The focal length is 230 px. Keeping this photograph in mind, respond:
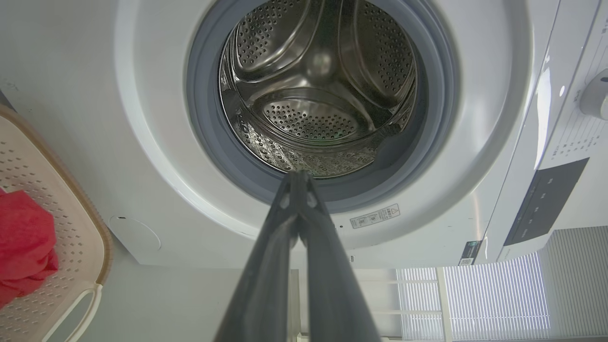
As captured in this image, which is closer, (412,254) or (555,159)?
(555,159)

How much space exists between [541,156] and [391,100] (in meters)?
0.41

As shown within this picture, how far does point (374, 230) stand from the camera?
0.41m

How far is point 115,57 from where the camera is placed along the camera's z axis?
10.93 inches

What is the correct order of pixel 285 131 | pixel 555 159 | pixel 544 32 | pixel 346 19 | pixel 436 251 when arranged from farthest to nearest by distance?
1. pixel 285 131
2. pixel 346 19
3. pixel 436 251
4. pixel 555 159
5. pixel 544 32

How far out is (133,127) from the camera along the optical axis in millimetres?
329

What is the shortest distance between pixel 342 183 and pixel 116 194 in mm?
403

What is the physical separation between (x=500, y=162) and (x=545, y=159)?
0.06 m

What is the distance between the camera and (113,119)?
0.33 m

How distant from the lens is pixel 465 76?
26.6cm

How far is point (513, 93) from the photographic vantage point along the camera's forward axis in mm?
255

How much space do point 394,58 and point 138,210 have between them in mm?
670

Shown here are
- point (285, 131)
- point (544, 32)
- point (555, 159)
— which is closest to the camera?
point (544, 32)

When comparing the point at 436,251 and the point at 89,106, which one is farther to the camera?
the point at 436,251

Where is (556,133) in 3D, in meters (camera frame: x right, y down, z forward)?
(0.318, -0.038, 0.278)

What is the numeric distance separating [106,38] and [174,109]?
10.8 centimetres

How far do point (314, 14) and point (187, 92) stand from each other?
0.42 m

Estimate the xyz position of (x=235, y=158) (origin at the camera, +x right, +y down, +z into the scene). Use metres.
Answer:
(-0.109, -0.010, 0.384)

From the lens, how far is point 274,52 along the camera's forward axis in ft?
2.10

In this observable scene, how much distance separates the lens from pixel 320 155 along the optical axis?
2.518ft

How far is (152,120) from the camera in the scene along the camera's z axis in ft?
1.11

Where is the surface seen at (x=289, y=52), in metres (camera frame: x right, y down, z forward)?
(-0.036, -0.304, 0.633)
